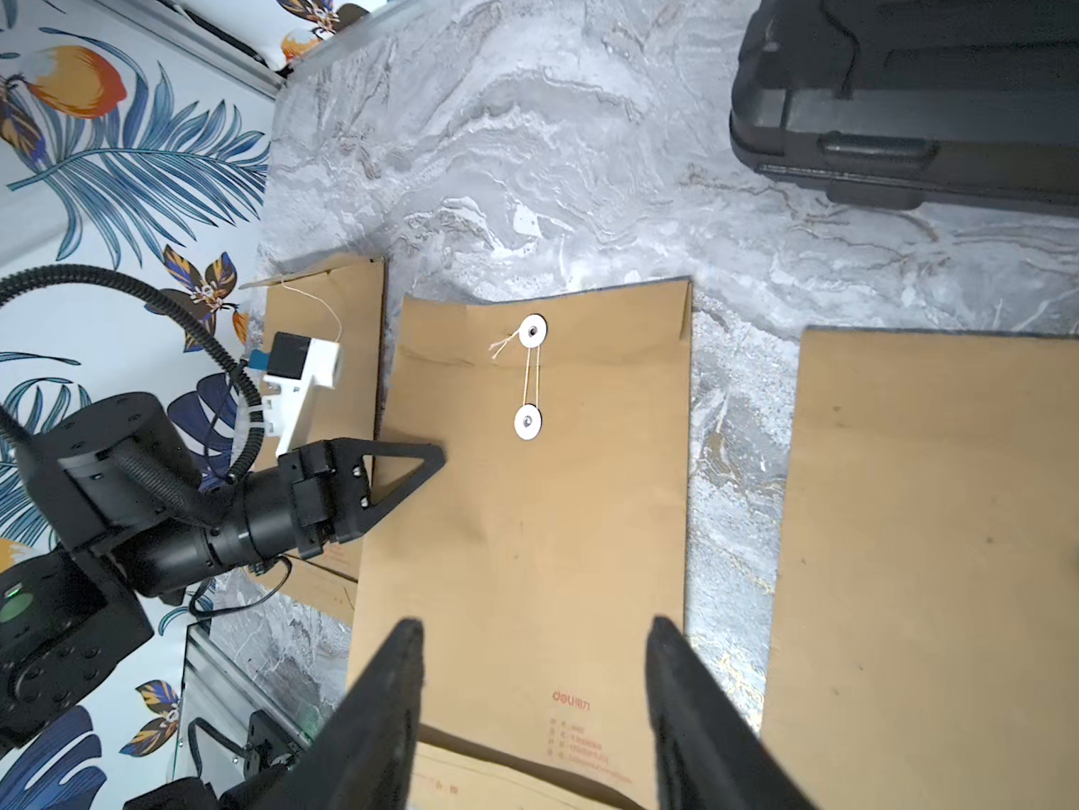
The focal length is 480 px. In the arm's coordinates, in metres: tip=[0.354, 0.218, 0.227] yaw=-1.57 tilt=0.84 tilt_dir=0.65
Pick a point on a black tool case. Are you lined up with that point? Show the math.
Black tool case: at (1032, 84)
Going straight down, the gripper lands at: (750, 529)
Offset right in the picture ~ 0.117 m
Offset up in the picture ~ 0.159 m
Picture right, in the arm's axes = (cos(yaw), sin(yaw)) = (cos(-1.57), sin(-1.57)) = (0.001, -1.000)
Picture up, in the arm's axes = (-sin(yaw), cos(yaw)) = (1.000, 0.001)
Move = offset right * picture right + offset up * picture up = 0.117 * (0.001, -1.000) + 0.159 * (1.000, 0.001) = (0.159, -0.117) m
New position = tip + move = (0.354, 0.218) + (0.159, -0.117) = (0.513, 0.101) m
Length of the move = sqrt(0.159**2 + (-0.117)**2) = 0.197 m
Lined up (within 0.02 m)? 0.197 >= 0.02, so no
